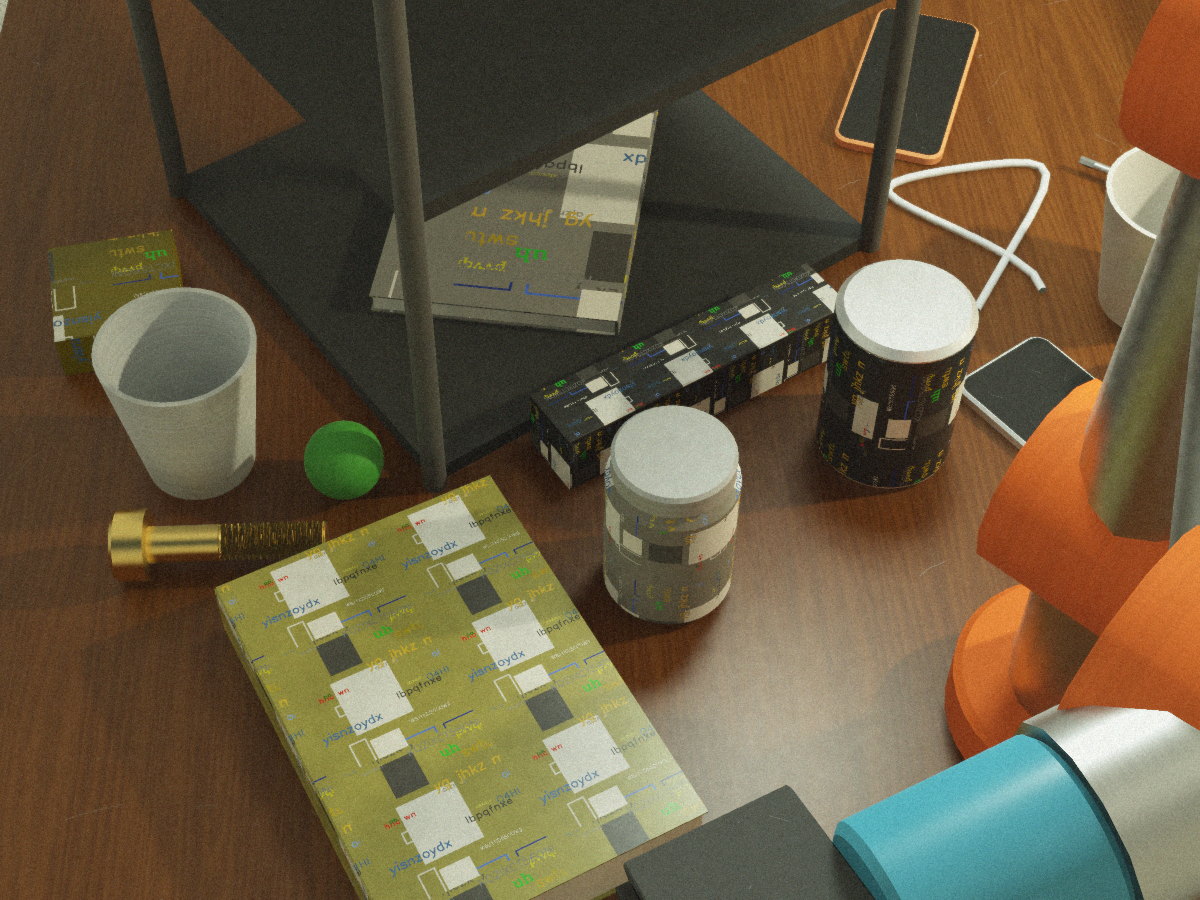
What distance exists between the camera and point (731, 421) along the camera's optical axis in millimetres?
1056

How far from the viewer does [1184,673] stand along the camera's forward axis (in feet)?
1.824

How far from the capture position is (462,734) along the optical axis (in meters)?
0.883

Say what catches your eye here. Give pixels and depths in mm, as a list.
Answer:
- box [686, 370]: 1025 mm
- bolt [199, 542]: 965 mm

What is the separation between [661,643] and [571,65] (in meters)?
0.298

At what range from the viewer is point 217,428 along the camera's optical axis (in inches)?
38.13

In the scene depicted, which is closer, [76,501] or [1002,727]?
[1002,727]

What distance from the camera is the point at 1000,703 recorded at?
0.897 metres

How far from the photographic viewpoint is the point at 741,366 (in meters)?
1.038

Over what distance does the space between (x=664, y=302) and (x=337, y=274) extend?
0.196 meters

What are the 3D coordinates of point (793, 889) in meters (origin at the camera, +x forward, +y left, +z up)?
(0.570, -0.059, -0.134)

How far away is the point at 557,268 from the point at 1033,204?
0.307 metres

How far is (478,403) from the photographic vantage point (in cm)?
104.9

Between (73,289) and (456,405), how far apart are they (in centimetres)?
23.5

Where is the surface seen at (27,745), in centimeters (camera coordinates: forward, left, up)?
(91.8, 28.2, -14.5)

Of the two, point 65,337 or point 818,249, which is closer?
point 65,337

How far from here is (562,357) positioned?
1.072 meters

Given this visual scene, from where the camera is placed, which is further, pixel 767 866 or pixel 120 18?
pixel 120 18
